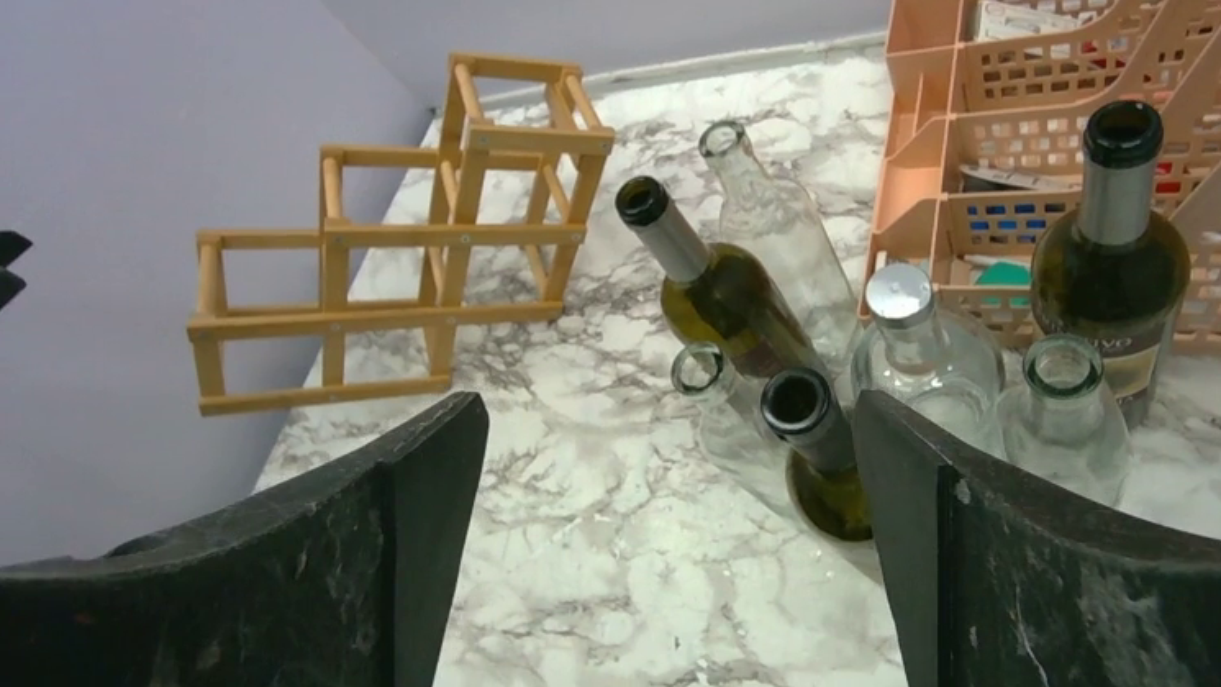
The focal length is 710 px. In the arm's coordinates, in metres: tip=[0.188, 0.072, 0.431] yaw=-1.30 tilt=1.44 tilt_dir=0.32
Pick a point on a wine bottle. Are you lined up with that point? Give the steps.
Wine bottle: pixel (802, 410)
Going straight down, the gripper lands at: (938, 644)
Gap right in the picture ≈ -0.006 m
Gap up in the picture ≈ 0.056 m
Picture right, in the arm's axes = (cos(yaw), sin(yaw)) = (cos(-1.30), sin(-1.30)) = (0.267, -0.964)
Picture up, in the arm's axes = (-sin(yaw), cos(yaw)) = (0.964, 0.267)
Move = gap right × picture right + gap up × picture up = -0.006 × (0.267, -0.964) + 0.056 × (0.964, 0.267) = (0.052, 0.021) m
Goal = tip + move = (0.188, 0.072) + (0.052, 0.021) = (0.240, 0.093) m
Distance to move = √(0.052² + 0.021²) = 0.056 m
Lined up (within 0.02 m)? 0.056 ≥ 0.02, so no
